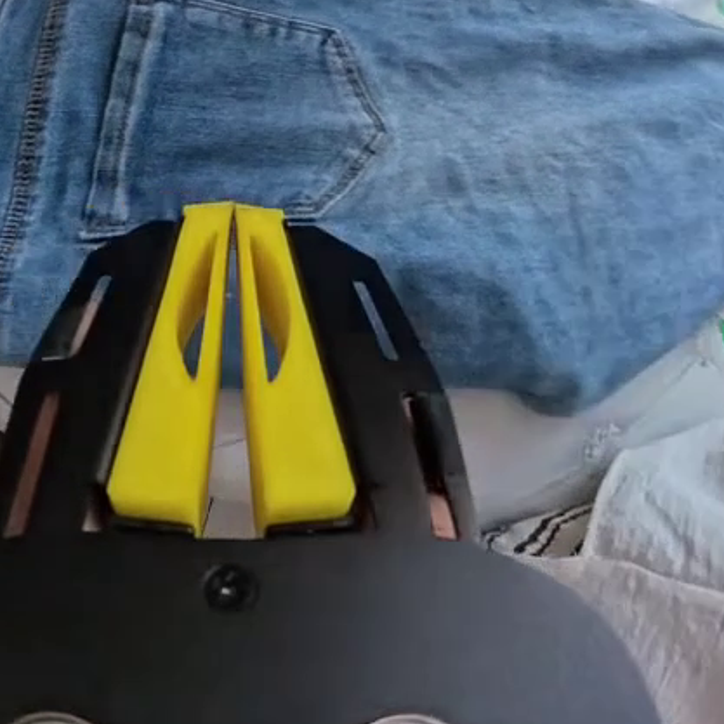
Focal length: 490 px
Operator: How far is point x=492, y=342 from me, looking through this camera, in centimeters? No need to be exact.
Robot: ~22 centimeters
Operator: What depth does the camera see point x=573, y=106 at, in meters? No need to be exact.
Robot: ~0.27 meters
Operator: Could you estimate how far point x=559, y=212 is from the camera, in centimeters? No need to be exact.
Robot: ~26 centimeters
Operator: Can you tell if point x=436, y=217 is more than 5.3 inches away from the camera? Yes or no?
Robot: yes
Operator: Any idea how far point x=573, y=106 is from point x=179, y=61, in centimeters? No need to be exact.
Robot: ~24 centimeters
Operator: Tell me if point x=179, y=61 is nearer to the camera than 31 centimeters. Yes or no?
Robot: yes
